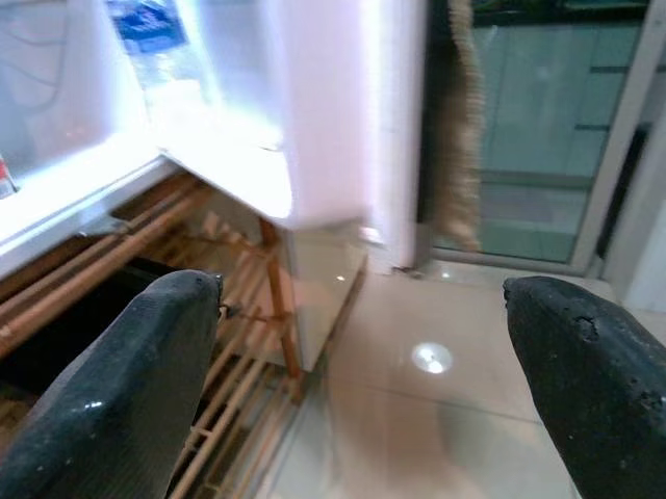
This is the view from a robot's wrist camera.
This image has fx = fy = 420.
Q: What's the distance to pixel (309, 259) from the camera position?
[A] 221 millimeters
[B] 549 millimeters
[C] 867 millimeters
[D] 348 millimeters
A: C
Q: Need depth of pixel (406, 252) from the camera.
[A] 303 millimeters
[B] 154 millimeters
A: A
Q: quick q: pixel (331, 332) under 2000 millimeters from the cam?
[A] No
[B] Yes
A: B
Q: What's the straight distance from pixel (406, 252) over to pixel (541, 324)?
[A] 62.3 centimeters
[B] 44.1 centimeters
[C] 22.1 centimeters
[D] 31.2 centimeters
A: C
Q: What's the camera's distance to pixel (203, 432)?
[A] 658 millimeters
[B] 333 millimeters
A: A
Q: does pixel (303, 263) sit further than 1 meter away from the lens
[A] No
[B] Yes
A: A
